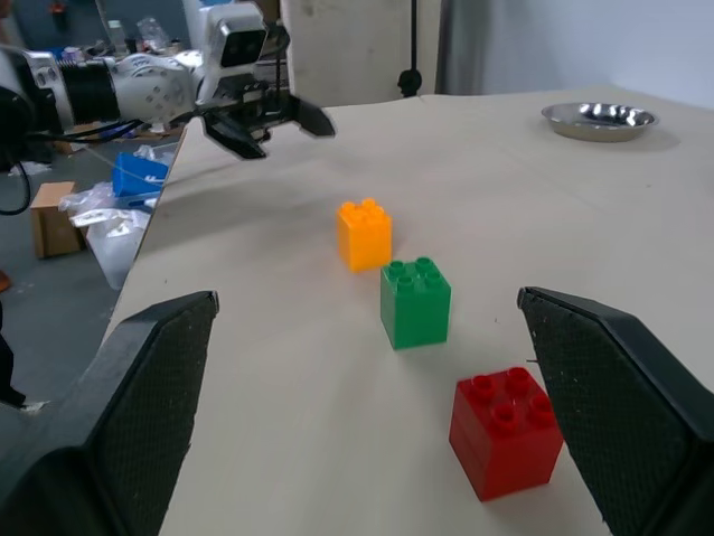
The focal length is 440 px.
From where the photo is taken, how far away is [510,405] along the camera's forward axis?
0.543ft

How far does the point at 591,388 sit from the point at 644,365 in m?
0.012

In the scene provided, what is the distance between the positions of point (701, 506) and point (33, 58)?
45.5 cm

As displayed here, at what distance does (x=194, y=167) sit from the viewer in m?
0.516

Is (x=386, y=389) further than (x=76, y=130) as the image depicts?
No

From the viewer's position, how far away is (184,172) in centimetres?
50.1

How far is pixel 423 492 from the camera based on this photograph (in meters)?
0.181

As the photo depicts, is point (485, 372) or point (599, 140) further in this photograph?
point (599, 140)

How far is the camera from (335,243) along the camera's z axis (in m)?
0.356

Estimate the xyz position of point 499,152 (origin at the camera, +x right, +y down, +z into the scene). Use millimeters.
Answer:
(174, -141, 539)

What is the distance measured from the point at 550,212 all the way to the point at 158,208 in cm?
36.4

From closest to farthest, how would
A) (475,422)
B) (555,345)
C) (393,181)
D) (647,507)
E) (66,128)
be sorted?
1. (647,507)
2. (555,345)
3. (475,422)
4. (66,128)
5. (393,181)

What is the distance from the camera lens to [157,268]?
33.2cm

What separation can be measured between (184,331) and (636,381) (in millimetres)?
76

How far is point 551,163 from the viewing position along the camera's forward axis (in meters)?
0.499

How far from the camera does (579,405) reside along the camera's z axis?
0.080 meters

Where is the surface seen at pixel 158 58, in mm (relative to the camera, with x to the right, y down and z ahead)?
(-178, -188, 390)

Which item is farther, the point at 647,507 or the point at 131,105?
the point at 131,105

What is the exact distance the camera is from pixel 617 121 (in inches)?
24.20

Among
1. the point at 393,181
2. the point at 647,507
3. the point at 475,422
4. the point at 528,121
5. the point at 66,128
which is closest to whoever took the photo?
the point at 647,507

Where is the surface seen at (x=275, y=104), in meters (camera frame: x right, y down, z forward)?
(-0.078, -0.158, 0.423)

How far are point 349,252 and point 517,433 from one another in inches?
7.09

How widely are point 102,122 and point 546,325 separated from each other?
41.4cm
